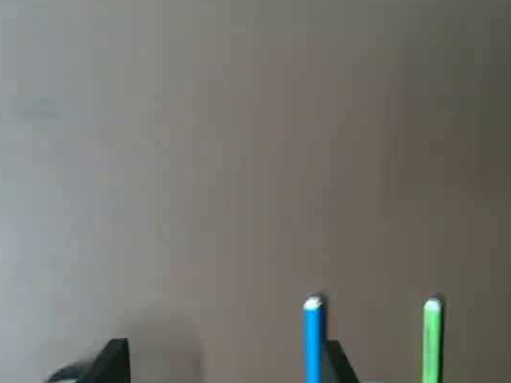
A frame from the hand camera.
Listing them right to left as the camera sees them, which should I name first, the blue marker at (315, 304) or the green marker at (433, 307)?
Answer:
the green marker
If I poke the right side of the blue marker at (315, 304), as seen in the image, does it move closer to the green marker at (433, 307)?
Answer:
no
